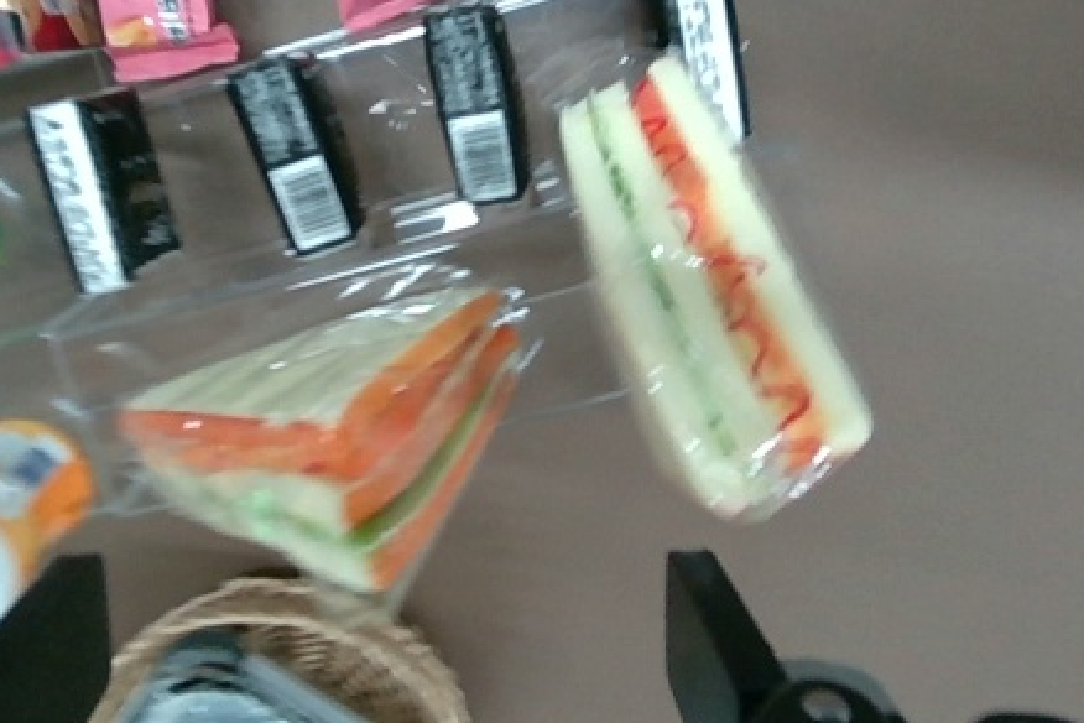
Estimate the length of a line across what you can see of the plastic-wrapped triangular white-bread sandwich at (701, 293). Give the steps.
Real size ≈ 5.7 cm
Opposite edges: (611, 339), (785, 251)
Size in the image = sqrt((785 - 611)^2 + (339 - 251)^2) = 195 px
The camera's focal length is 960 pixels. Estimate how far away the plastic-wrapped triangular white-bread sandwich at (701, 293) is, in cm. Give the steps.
Distance from the camera = focal length * real size / size in the image = 960 * 5.7 / 195 = 28.1 cm
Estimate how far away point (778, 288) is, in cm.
27.5
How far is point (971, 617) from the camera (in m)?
0.539
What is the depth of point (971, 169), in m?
0.491
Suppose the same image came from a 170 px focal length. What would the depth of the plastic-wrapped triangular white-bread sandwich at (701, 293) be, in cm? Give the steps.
Distance from the camera = focal length * real size / size in the image = 170 * 5.7 / 195 = 5.0 cm
